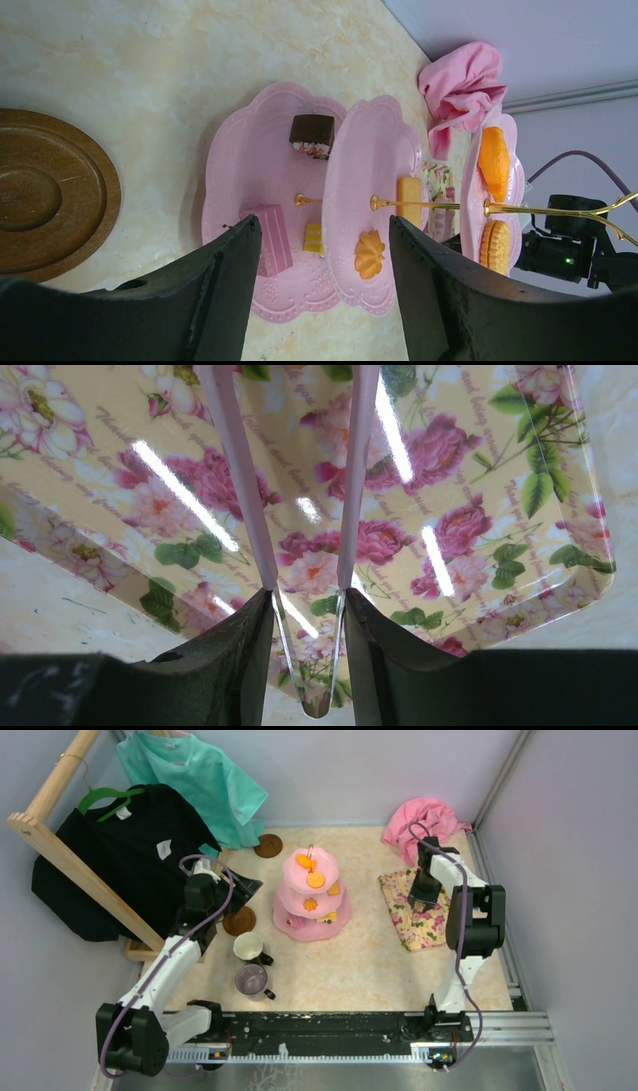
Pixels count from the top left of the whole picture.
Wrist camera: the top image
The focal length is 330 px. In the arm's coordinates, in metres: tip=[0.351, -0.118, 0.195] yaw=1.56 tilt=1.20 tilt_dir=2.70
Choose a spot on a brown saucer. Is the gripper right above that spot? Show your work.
Brown saucer: at (45, 200)
Where the gripper would land: (166, 223)
Offset right in the image ≈ -0.081 m
Offset up in the image ≈ 0.014 m
Image right, in the arm's axes = (cos(yaw), sin(yaw)) = (cos(1.56), sin(1.56)) = (0.011, 1.000)
Image up, in the arm's axes = (-sin(yaw), cos(yaw)) = (-1.000, 0.011)
Move = offset right × image right + offset up × image up = -0.081 × (0.011, 1.000) + 0.014 × (-1.000, 0.011) = (-0.015, -0.081) m
Target = tip + move = (0.351, -0.118) + (-0.015, -0.081) = (0.336, -0.199) m
Distance to move = √((-0.015)² + (-0.081)²) = 0.082 m
Lined up (within 0.02 m)? 0.082 ≥ 0.02, so no
